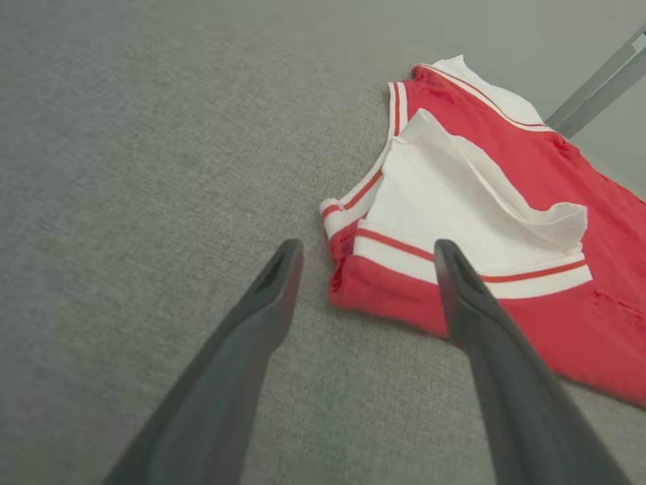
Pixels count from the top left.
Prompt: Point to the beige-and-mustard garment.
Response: Not in this picture

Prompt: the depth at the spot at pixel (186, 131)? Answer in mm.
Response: 166

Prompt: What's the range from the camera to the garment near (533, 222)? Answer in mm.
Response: 177

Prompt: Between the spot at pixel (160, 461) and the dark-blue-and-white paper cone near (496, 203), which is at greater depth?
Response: Not in view

